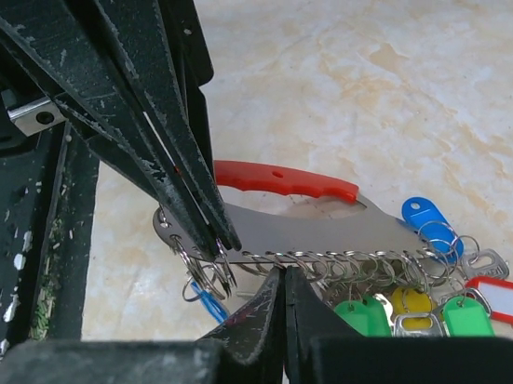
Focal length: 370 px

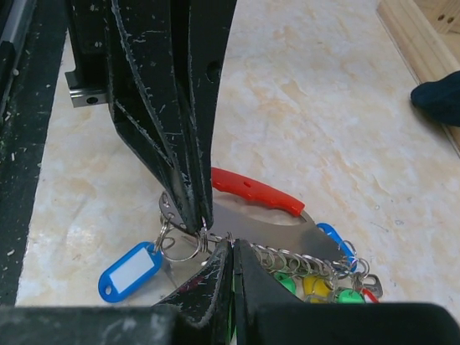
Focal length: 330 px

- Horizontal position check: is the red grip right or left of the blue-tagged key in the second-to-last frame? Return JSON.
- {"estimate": "left"}
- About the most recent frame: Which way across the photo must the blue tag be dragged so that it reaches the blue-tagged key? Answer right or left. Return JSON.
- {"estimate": "left"}
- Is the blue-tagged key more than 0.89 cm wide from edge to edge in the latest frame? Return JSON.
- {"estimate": true}
